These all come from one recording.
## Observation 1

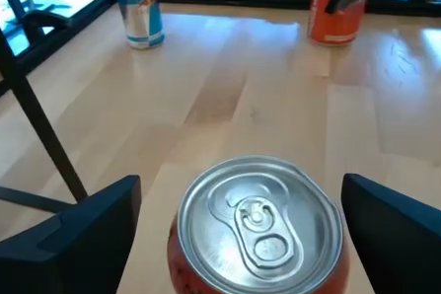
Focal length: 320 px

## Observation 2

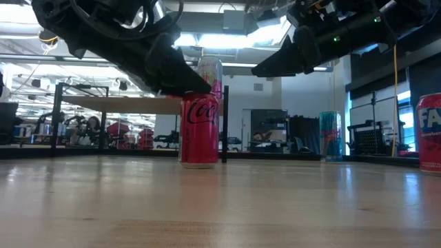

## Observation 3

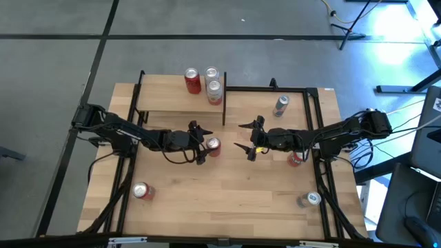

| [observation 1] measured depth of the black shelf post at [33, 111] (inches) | 7.0 |
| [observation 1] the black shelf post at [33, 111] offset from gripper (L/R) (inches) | left: 4.2 |
